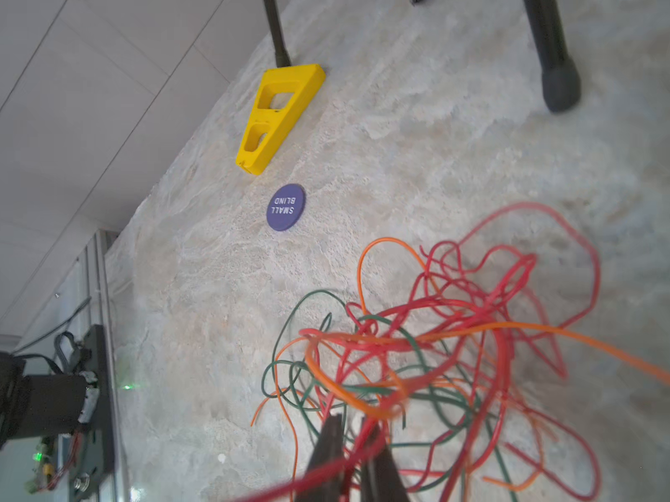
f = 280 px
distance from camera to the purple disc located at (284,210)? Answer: Depth: 29.0 cm.
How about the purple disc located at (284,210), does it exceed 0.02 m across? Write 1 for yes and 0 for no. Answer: 1
